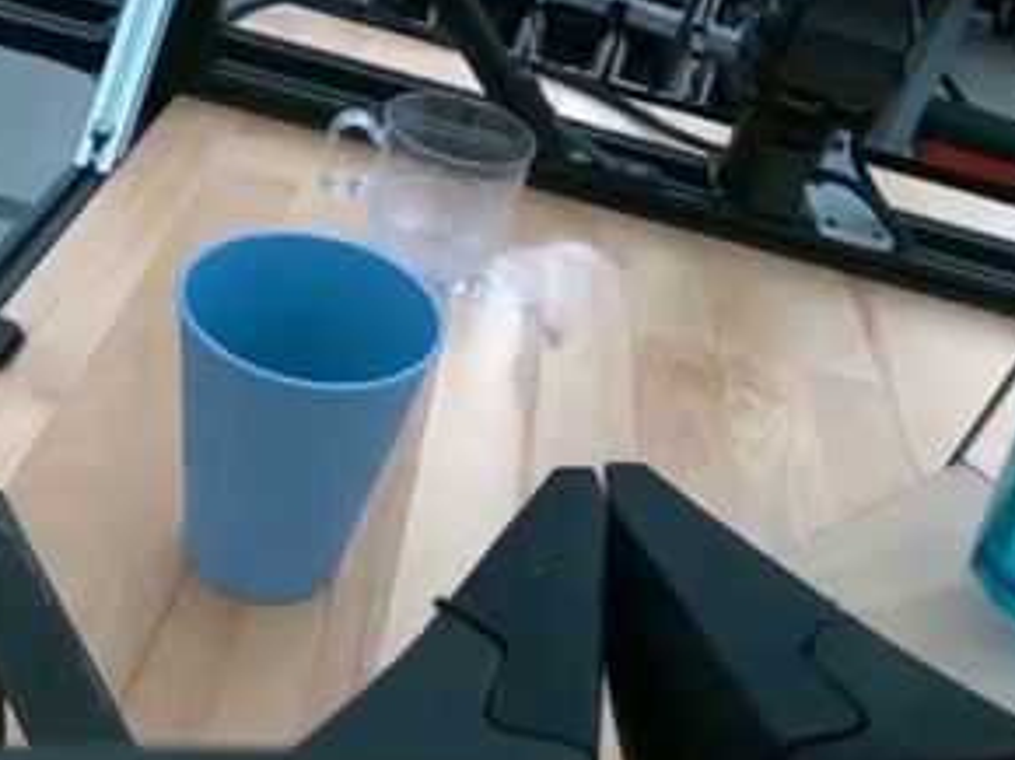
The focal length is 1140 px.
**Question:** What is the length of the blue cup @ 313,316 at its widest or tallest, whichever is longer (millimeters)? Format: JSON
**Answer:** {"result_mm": 119}

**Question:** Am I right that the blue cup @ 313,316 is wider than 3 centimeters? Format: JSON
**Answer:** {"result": true}

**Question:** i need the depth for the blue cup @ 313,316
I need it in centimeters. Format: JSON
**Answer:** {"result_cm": 38.5}

